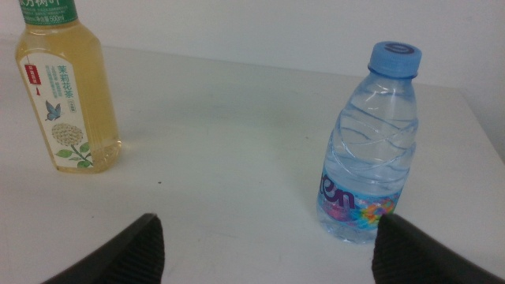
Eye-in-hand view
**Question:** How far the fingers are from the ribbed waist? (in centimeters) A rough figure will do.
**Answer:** 15 cm

